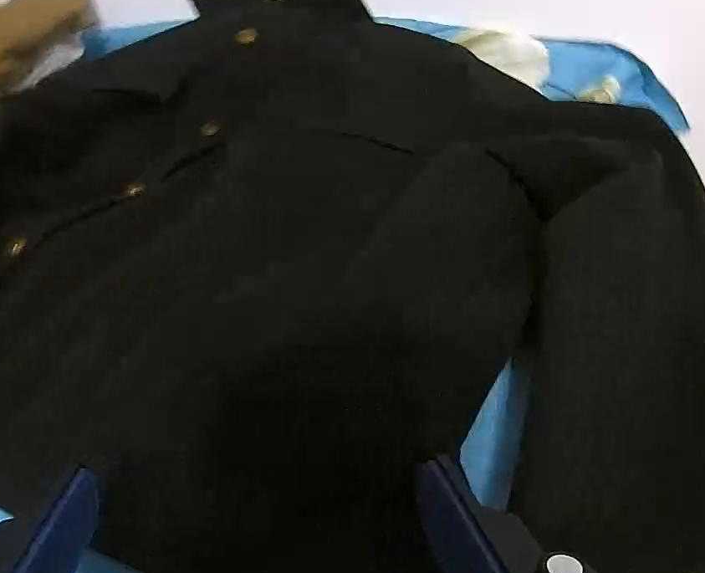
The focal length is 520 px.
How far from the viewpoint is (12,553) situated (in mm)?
62

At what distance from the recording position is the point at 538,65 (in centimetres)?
46.8

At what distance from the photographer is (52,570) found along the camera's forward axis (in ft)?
0.229

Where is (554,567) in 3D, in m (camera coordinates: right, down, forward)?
(0.035, 0.043, 0.070)

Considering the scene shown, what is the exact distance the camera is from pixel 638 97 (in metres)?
0.445

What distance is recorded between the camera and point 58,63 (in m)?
0.442

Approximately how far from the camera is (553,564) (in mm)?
71

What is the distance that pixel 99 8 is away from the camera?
516 mm

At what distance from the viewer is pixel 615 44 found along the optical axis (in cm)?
44.5

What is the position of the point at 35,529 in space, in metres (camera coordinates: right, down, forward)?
(-0.054, 0.042, 0.070)

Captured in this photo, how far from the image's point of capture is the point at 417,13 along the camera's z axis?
48.0cm

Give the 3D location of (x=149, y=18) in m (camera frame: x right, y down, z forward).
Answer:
(-0.225, -0.328, 0.523)
